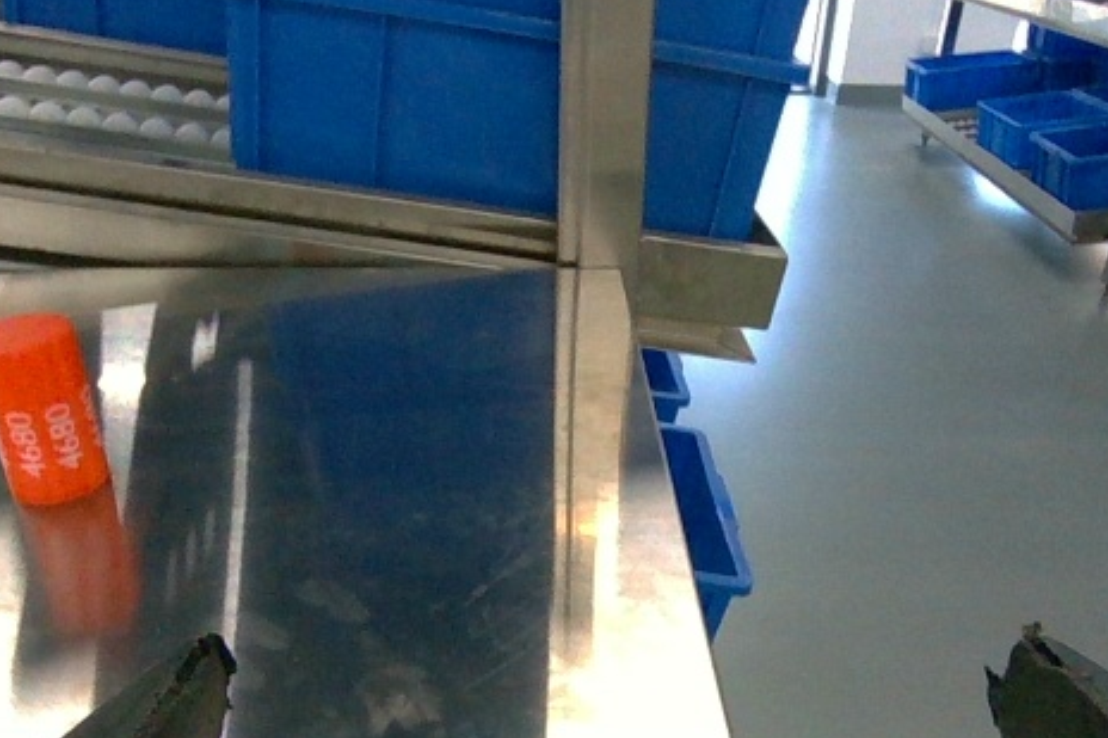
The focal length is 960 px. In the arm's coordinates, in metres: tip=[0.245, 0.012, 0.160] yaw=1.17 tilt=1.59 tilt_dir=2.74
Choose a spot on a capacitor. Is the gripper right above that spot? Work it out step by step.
Capacitor: pixel (37, 407)
Spot straight below the gripper: below the picture
Offset right in the picture ~ -0.234 m
Offset up in the picture ~ 0.308 m
Picture right, in the arm's axes = (cos(yaw), sin(yaw)) = (cos(1.17), sin(1.17)) = (0.390, 0.921)
Picture up, in the arm's axes = (-sin(yaw), cos(yaw)) = (-0.921, 0.390)
Move = offset right * picture right + offset up * picture up = -0.234 * (0.390, 0.921) + 0.308 * (-0.921, 0.390) = (-0.375, -0.095) m
Goal = tip + move = (0.245, 0.012) + (-0.375, -0.095) = (-0.130, -0.083) m
Distance to move = sqrt((-0.375)**2 + (-0.095)**2) = 0.387 m
Lined up (within 0.02 m)? 0.387 >= 0.02, so no
